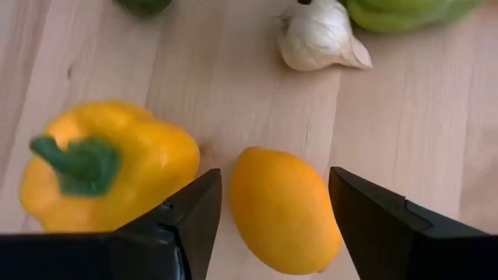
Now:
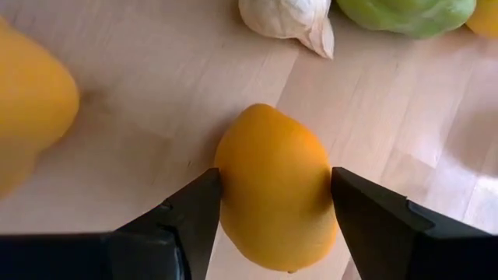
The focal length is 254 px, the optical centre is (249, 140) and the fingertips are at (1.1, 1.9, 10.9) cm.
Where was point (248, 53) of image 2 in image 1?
[299, 86]
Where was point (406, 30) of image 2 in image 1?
[432, 20]
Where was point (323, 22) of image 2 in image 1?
[351, 45]
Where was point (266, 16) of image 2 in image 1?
[303, 59]
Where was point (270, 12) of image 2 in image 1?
[305, 55]
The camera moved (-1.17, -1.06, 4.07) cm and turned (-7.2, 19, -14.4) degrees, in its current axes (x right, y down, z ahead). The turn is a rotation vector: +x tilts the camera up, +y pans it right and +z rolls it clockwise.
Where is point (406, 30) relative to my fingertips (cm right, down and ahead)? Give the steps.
Same point in image 1: (432, 20)
Lens distortion: small
Corrected for the turn = (432, 20) rotated by (7.2, -19, 14.4) degrees = (355, 39)
Shift in x = 355 − 406 = -51 px
Pixels from centre = 355 − 249 = 106 px
Depth = (focal length × move right − pixels from centre × move ahead) / shift = (254 × (-1.17) − 106 × 4.07) / (-51) = (-297.18 − 431.42) / (-51) = -728.6 / (-51) = 14.3 cm
Right of the camera ≈ 9.0 cm
Down from the camera ≈ -6.3 cm
Offset = (right, down, depth) − fingertips = (9.0, -6.3, 14.3) − (1.1, 1.9, 10.9) = (7.9, -8.2, 3.4) cm
Between the fingers? no
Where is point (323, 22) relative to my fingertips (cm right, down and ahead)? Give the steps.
Same point in image 1: (351, 45)
Lens distortion: small
Corrected for the turn = (351, 45) rotated by (7.2, -19, 14.4) degrees = (288, 35)
Shift in x = 288 − 323 = -35 px
Pixels from centre = 288 − 249 = 39 px
Depth = (focal length × move right − pixels from centre × move ahead) / shift = (254 × (-1.17) − 39 × 4.07) / (-35) = (-297.18 − 158.73) / (-35) = -455.91 / (-35) = 13.0 cm
Right of the camera = (x − centre x) × depth / focal length = (323 − 249) × 13.0 / 254 = 3.8 cm
Down from the camera = (y − centre y) × depth / focal length = (22 − 140) × 13.0 / 254 = -6.0 cm
Offset = (right, down, depth) − fingertips = (3.8, -6.0, 13.0) − (1.1, 1.9, 10.9) = (2.7, -7.9, 2.1) cm
Between the fingers? no
